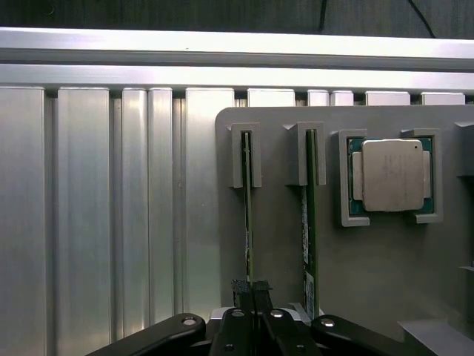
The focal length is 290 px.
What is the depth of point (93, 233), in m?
0.18
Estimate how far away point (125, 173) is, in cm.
18.4
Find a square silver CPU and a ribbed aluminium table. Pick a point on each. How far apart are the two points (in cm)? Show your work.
Square silver CPU: at (392, 176), depth ≈ 17.3 cm
Ribbed aluminium table: at (89, 208), depth ≈ 18.2 cm
Difference in the image plane ≈ 18.6 cm
Depth difference = 18.2 - 17.3 = 0.9 cm
Straight-line distance = sqrt(difference in the image plane^2 + depth difference^2) = sqrt(18.6^2 + 0.9^2) = 18.6 cm
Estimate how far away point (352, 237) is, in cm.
18.5
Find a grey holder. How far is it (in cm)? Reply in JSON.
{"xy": [281, 245], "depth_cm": 18.2}
